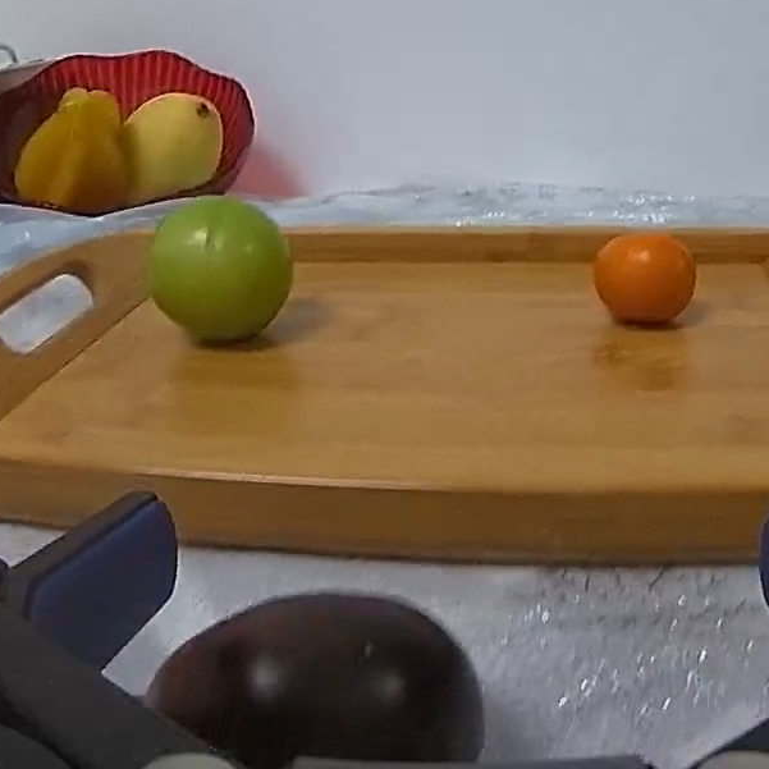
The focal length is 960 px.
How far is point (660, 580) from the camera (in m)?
0.241
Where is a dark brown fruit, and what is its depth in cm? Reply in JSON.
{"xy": [323, 674], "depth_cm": 15.0}
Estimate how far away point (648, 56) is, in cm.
76.1
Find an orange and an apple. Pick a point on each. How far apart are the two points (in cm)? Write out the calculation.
Orange: at (642, 270), depth ~ 38.1 cm
Apple: at (223, 259), depth ~ 36.6 cm
Difference across the image ~ 16.7 cm
Depth difference = 38.1 - 36.6 = 1.5 cm
Straight-line distance = sqrt(difference across the image**2 + depth difference**2) = sqrt(16.7**2 + 1.5**2) = 16.8 cm
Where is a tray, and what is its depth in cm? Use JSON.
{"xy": [443, 397], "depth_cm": 33.7}
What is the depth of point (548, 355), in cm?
37.1
